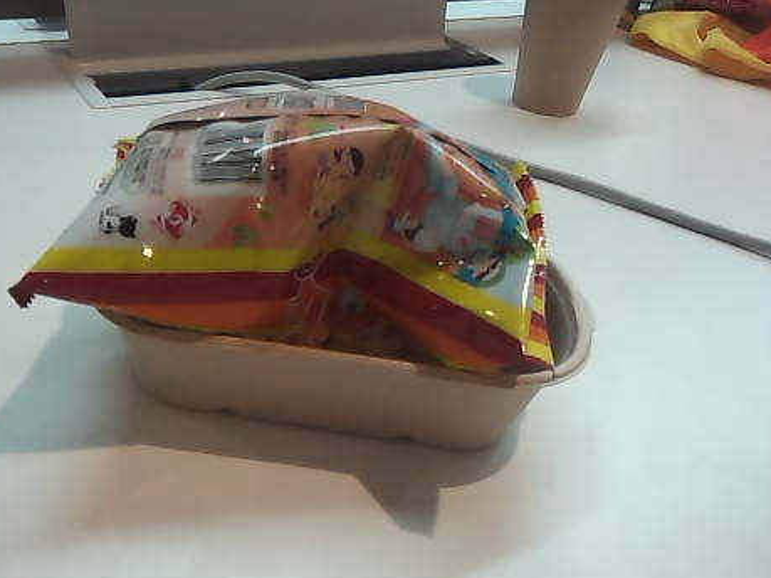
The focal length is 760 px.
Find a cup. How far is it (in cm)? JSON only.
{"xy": [571, 5], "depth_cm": 55.0}
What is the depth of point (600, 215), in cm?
46.8
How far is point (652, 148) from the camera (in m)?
0.56
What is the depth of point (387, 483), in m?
0.28
